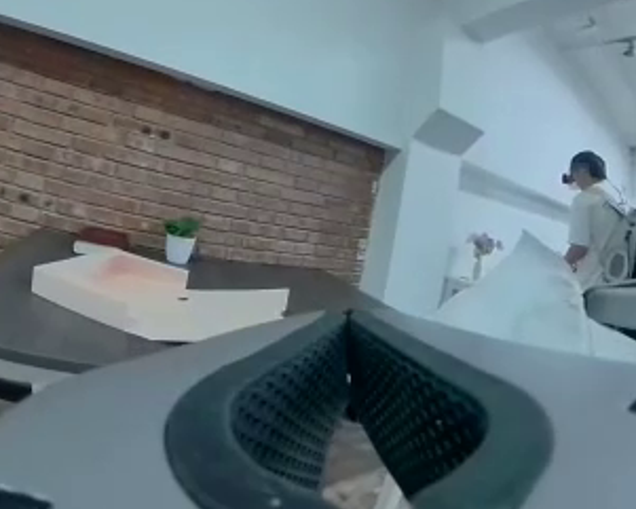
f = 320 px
What's the depth of the spot at pixel column 271, row 136 in this frame, in meters? Round it. Answer in JSON. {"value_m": 1.3}
What's the depth of the spot at pixel column 634, row 106 in this frame, in meters? Round it. Answer in JSON. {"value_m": 2.8}
What's the depth of the spot at pixel column 206, row 178 in this frame, in meters? Round it. Answer in JSON. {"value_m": 1.2}
What's the depth of the spot at pixel column 497, row 163 in this frame, in meters? Round it. Answer in JSON. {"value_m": 1.9}
